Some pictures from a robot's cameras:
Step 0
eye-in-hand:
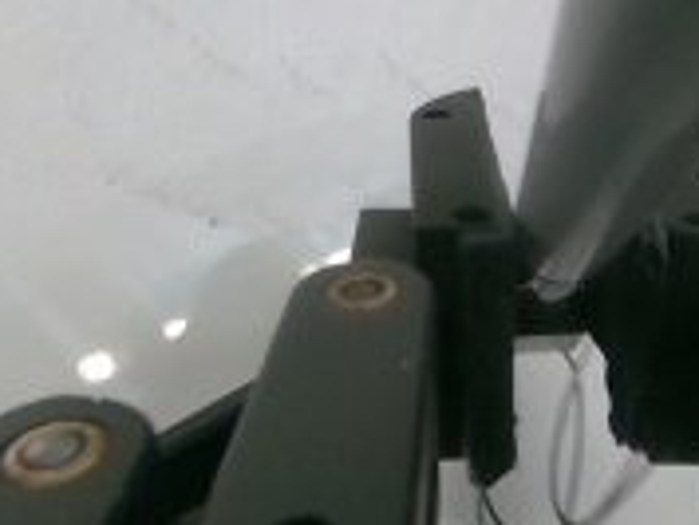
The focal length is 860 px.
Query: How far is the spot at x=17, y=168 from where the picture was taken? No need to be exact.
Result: 11 cm.
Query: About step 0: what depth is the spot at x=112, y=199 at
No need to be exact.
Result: 12 cm.
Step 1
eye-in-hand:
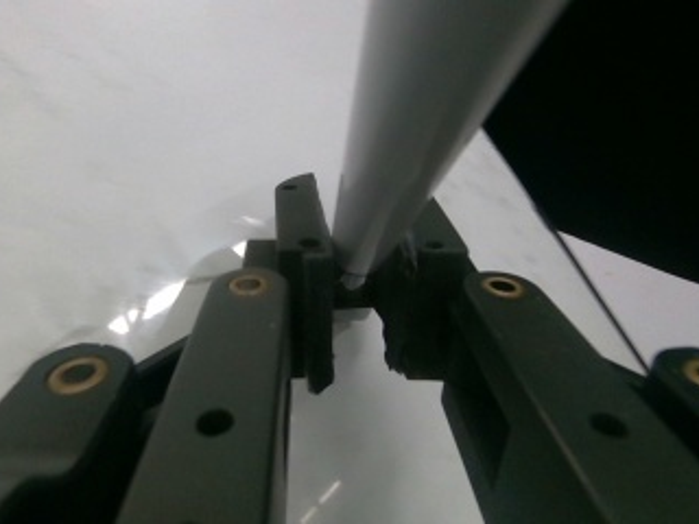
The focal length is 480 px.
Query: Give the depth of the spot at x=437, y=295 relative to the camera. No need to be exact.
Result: 9 cm.
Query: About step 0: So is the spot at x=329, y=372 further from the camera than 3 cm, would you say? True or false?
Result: True.
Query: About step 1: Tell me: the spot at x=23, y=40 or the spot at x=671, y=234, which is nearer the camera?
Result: The spot at x=23, y=40.
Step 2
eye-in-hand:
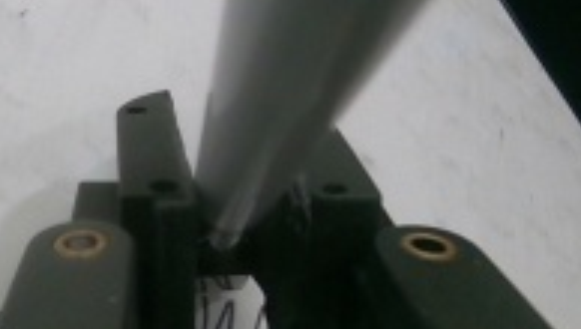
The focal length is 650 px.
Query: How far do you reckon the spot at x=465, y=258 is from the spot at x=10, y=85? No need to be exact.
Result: 8 cm.
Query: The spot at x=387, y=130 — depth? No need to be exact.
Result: 17 cm.
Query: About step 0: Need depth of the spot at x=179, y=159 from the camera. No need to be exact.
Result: 12 cm.
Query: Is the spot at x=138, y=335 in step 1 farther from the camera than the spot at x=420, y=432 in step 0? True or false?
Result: True.
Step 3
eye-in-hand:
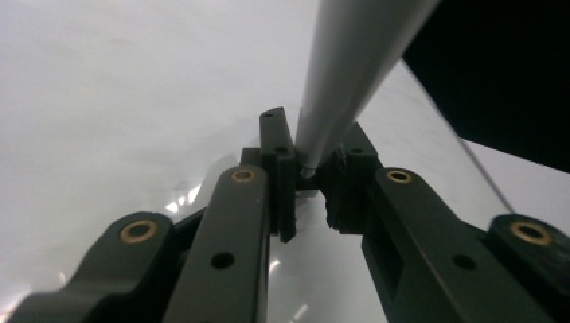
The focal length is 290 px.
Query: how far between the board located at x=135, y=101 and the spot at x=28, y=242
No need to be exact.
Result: 5 cm.
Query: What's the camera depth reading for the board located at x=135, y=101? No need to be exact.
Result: 10 cm.
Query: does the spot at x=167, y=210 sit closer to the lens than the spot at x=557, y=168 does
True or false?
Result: True.
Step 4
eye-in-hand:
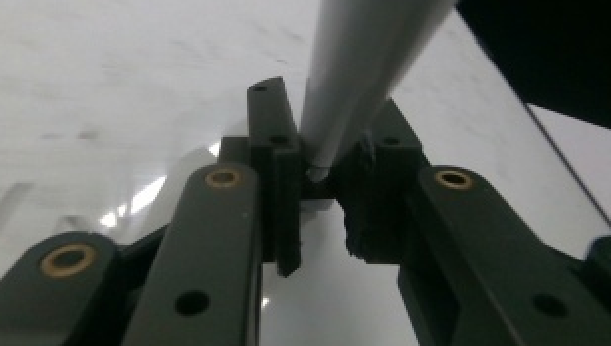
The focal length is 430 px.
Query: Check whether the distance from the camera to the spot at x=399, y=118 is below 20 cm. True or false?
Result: True.
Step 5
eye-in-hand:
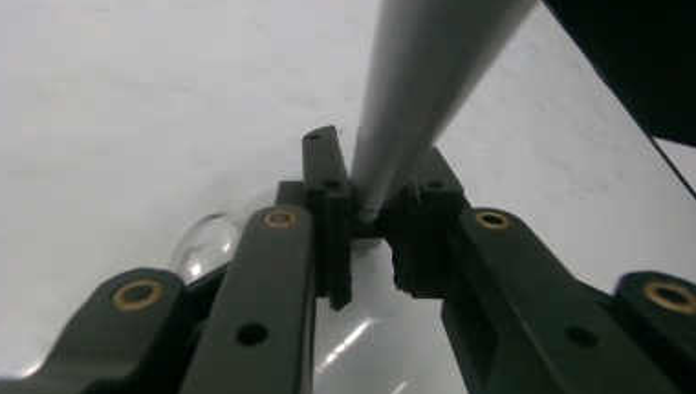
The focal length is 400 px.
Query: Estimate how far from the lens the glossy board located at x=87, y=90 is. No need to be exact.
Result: 10 cm.
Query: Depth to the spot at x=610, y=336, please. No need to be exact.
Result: 5 cm.
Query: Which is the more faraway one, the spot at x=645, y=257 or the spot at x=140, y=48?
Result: The spot at x=645, y=257.
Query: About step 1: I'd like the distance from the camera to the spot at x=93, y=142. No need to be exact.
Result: 10 cm.
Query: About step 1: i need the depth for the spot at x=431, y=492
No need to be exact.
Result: 12 cm.
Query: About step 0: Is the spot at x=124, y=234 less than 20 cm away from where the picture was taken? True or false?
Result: True.
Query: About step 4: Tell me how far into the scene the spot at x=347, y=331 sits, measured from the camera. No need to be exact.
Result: 12 cm.
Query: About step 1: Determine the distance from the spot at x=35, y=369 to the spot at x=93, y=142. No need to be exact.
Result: 6 cm.
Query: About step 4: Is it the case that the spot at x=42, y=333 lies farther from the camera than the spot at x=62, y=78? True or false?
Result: False.
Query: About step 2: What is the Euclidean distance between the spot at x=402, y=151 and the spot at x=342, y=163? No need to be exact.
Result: 8 cm.
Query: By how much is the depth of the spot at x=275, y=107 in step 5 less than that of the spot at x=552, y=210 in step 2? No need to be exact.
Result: 8 cm.
